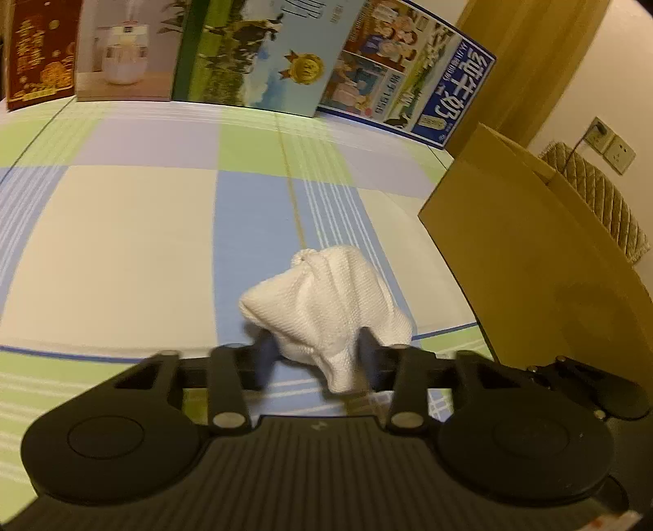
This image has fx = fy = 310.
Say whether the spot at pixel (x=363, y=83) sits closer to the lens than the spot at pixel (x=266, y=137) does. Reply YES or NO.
NO
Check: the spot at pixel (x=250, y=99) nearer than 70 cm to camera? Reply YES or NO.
YES
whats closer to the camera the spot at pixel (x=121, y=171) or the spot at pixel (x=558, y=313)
spot at pixel (x=558, y=313)
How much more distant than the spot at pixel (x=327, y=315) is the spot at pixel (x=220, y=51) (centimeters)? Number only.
14.8
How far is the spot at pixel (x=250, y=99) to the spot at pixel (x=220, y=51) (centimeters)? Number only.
8.3
